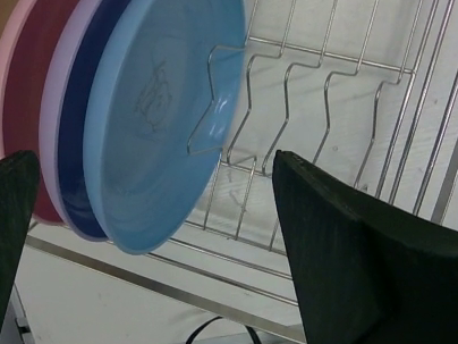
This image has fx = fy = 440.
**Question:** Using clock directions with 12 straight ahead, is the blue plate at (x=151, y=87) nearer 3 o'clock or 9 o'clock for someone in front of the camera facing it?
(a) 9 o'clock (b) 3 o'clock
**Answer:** (b) 3 o'clock

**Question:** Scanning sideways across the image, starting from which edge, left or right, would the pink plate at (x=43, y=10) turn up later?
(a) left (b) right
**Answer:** (b) right

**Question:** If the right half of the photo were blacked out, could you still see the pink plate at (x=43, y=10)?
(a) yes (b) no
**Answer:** (a) yes

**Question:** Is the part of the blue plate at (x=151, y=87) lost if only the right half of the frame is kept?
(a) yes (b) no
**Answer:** (a) yes

